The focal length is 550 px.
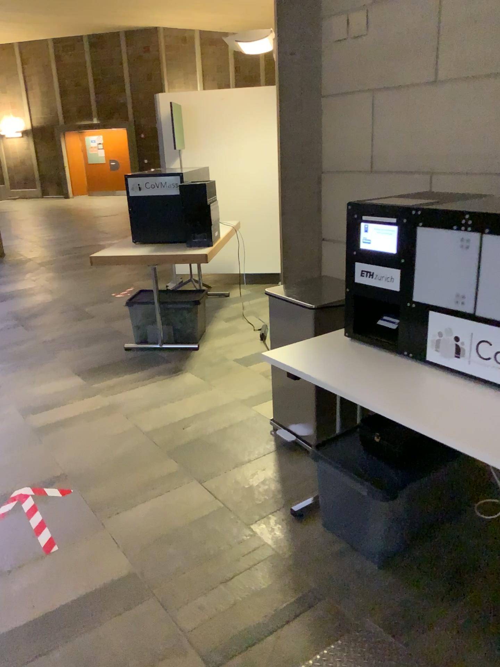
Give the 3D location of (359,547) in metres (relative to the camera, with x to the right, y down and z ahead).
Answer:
(0.40, 0.80, 2.01)

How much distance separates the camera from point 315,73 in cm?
306

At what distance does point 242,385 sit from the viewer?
3.48m

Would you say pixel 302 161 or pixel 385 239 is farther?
pixel 302 161

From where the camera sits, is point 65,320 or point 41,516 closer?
point 41,516

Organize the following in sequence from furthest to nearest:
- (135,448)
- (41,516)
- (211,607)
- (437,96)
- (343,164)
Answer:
(343,164)
(135,448)
(437,96)
(41,516)
(211,607)

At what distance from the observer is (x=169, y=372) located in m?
3.72

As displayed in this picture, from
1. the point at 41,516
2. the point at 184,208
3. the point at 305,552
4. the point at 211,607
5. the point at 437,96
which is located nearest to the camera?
the point at 211,607

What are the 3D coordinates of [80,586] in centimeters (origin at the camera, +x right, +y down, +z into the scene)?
(-59, 91, 193)

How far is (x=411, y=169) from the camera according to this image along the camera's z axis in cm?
270

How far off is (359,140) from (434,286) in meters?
1.46

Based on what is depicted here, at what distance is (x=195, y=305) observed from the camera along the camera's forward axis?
4492 millimetres

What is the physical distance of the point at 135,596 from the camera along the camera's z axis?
188cm

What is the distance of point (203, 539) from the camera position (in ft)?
7.00

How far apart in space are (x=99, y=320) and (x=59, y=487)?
2.50 m

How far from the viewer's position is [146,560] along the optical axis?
2039 millimetres

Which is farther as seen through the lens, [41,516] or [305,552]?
[41,516]

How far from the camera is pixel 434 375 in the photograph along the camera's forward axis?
5.81 feet

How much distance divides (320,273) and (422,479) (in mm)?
1739

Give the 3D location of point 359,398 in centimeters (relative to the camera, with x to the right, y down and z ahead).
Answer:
(33, 22, 166)

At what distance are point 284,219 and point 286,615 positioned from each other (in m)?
2.27

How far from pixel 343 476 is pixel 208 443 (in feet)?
3.41

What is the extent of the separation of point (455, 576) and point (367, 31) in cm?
248
